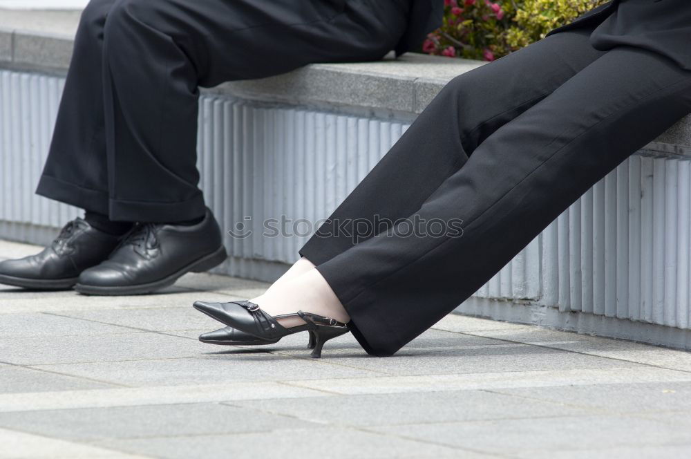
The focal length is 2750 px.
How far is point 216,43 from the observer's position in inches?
343

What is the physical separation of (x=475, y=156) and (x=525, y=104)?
1.31 ft

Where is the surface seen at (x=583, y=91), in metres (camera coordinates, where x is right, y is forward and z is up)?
(0.58, 6.73, 0.34)

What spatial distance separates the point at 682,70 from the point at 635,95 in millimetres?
166

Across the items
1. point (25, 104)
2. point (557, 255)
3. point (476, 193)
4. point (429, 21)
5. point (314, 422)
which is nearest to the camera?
point (314, 422)

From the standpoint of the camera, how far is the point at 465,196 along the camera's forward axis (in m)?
6.55

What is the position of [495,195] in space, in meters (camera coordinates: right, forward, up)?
(0.36, 6.55, 0.08)

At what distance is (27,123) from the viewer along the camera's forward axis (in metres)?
11.0

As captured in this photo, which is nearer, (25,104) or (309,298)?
(309,298)

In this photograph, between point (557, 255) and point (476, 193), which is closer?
point (476, 193)

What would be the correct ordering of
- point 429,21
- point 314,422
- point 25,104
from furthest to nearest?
point 25,104 → point 429,21 → point 314,422

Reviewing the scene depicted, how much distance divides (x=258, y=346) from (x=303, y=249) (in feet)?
1.03

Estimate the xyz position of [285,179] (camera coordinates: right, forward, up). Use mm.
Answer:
(-207, 9398, 171)

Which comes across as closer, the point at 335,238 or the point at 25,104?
the point at 335,238

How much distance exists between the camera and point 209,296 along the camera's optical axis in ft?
29.2

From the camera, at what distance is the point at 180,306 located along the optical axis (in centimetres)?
846

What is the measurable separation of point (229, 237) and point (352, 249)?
3.19 metres

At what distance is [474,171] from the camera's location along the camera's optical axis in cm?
660

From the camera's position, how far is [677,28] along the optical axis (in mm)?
6832

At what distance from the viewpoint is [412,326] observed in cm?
668

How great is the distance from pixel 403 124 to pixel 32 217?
9.28 feet

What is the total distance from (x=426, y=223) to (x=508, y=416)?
3.62 feet

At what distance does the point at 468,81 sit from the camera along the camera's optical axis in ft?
23.2
